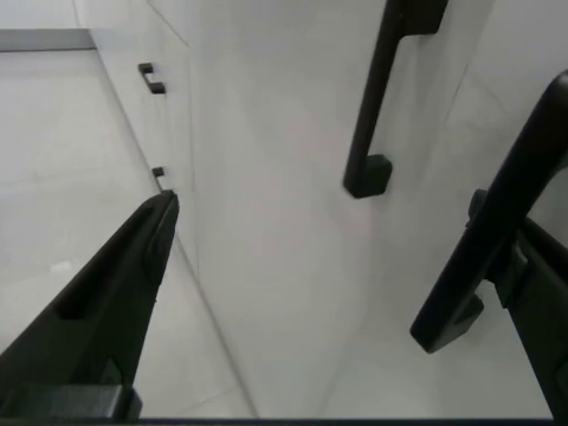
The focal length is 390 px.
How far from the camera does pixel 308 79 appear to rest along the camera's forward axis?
0.760 ft

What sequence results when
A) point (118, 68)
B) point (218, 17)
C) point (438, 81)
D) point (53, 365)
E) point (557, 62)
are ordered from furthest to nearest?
point (118, 68)
point (218, 17)
point (438, 81)
point (557, 62)
point (53, 365)

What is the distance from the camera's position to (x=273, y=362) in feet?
1.42

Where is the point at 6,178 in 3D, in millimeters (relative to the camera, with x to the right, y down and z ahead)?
(-756, -95, 1071)

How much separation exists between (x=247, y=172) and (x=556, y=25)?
0.955 feet

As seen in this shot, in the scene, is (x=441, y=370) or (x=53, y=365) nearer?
(x=53, y=365)

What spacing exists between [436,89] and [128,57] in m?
0.92

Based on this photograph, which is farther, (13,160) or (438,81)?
(13,160)

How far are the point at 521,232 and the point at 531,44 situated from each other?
0.06 meters

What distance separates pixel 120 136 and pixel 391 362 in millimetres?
1212

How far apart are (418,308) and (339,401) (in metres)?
0.15

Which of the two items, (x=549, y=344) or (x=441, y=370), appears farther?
(x=441, y=370)

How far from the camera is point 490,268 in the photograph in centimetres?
10.6

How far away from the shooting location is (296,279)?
31.8 centimetres

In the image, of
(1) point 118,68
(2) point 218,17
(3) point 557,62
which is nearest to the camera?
(3) point 557,62

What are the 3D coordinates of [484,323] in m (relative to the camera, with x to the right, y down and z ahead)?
(0.078, 0.043, 0.147)

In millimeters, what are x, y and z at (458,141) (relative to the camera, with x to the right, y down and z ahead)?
(65, -27, 141)

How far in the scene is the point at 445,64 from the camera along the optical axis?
138mm

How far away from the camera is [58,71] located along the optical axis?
1.53 meters

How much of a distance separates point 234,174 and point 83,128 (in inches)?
41.38

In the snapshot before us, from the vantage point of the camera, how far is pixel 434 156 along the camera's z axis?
0.15 meters

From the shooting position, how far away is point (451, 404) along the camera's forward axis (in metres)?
0.17

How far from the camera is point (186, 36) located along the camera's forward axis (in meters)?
0.47
